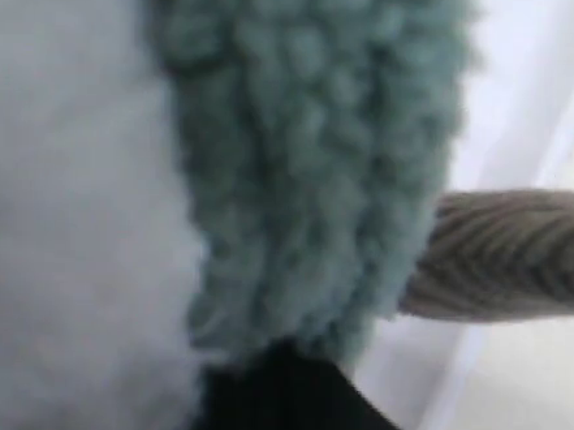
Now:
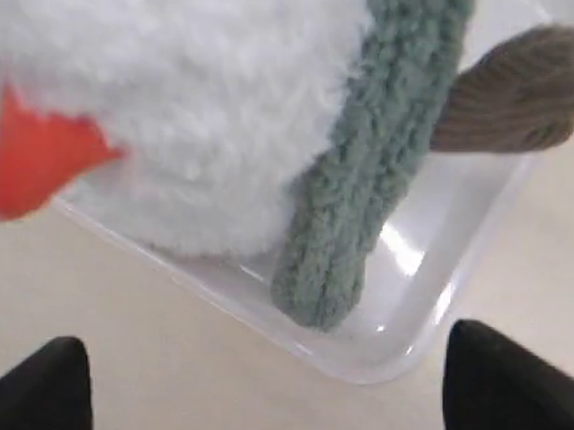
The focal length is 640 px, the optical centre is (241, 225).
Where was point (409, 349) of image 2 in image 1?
out of view
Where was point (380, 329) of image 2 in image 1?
hidden
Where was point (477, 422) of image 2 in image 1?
on the gripper
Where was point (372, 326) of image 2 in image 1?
hidden
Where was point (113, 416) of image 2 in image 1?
out of view
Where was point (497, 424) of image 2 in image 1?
on the gripper
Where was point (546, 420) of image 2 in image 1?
on the gripper
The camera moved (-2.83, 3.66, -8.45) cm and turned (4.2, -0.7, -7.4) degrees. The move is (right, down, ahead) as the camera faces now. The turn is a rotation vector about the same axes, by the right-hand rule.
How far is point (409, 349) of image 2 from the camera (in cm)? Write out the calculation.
Match in image 1: out of view, so can't triangulate
Depth ≈ 27.8 cm
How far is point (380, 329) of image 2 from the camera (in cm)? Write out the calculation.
Match in image 1: hidden, so can't triangulate
Depth ≈ 27.9 cm
